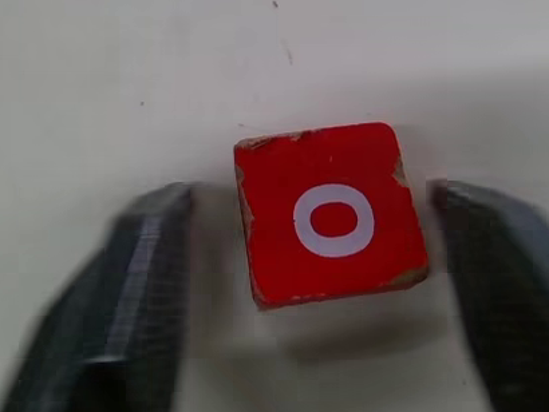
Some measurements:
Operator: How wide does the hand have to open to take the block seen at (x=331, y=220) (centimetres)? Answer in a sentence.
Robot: A grasp on the block seen at (x=331, y=220) requires a jaw opening of about 3.0 cm.
